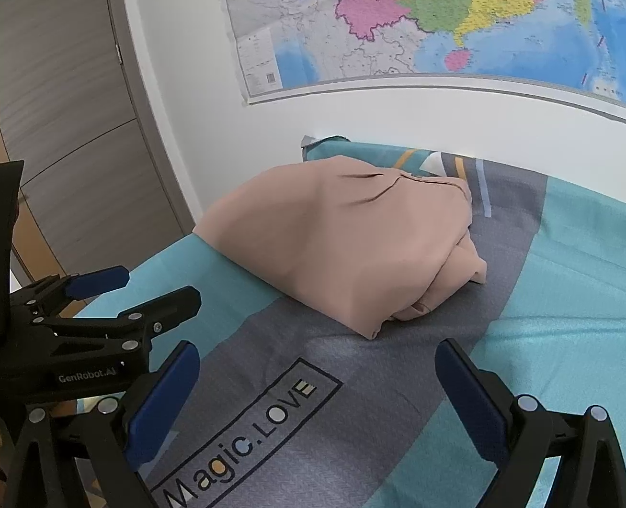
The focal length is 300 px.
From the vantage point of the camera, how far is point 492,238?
0.867 feet

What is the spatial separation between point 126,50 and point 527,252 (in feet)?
4.863

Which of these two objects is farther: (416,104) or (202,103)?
(202,103)

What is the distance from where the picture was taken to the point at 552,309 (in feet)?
0.589

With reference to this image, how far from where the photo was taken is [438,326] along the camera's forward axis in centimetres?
20.0

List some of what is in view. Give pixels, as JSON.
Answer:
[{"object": "grey wooden door", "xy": [65, 134]}]

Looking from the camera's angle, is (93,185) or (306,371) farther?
(93,185)

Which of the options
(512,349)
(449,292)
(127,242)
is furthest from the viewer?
(127,242)

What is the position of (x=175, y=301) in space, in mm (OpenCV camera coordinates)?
(-75, 25, 148)

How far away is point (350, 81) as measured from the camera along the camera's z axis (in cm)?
41.8

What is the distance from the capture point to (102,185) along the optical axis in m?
0.971

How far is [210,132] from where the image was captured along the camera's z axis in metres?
0.866

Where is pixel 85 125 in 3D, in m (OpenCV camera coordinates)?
(-0.922, -0.529, 0.852)

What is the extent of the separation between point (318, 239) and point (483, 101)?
10.79 inches

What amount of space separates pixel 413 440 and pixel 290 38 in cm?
60.1

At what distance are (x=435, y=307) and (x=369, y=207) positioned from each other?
0.421ft

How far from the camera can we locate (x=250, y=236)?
0.311m

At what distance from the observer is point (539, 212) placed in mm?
278
